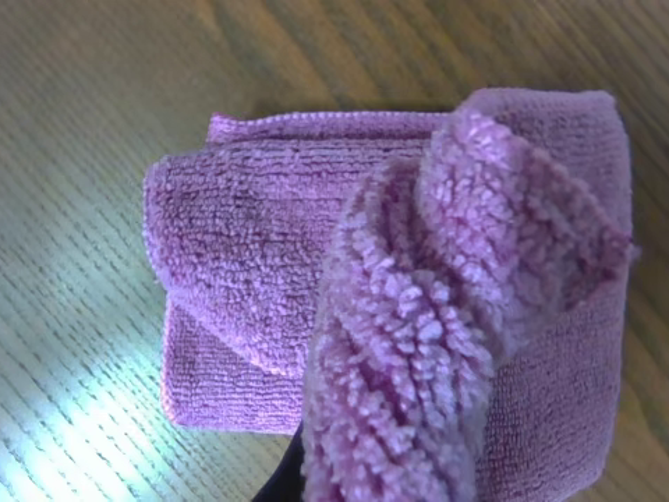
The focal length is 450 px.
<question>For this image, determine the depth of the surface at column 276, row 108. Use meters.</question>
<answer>About 0.168 m</answer>
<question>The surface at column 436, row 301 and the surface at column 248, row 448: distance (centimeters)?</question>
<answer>About 12.8 cm</answer>
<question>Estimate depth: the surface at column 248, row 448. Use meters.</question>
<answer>About 0.170 m</answer>
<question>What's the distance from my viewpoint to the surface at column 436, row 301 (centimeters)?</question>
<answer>About 7.2 cm</answer>
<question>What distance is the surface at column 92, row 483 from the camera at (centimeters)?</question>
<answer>About 17.1 cm</answer>
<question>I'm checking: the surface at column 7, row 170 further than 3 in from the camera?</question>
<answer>Yes</answer>
